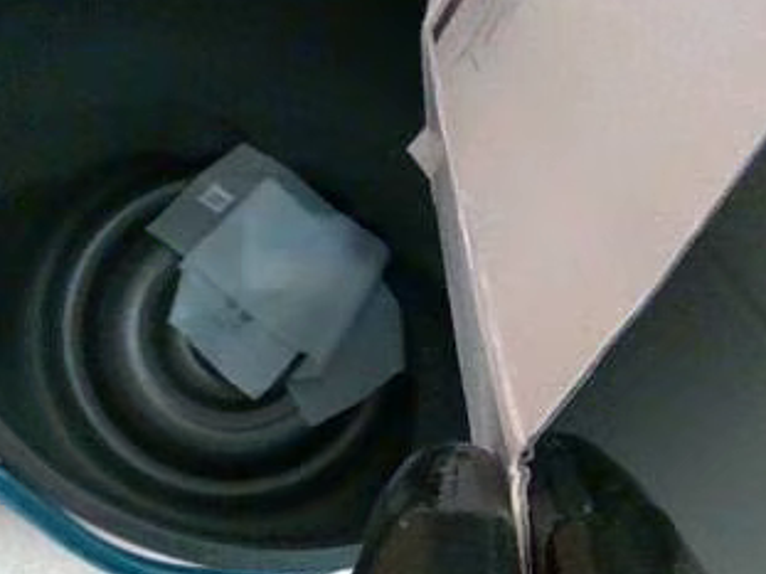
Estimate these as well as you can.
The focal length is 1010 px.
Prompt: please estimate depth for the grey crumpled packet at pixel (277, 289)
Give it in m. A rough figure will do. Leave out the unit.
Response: 0.64

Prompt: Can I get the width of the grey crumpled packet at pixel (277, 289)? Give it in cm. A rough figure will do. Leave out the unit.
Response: 17

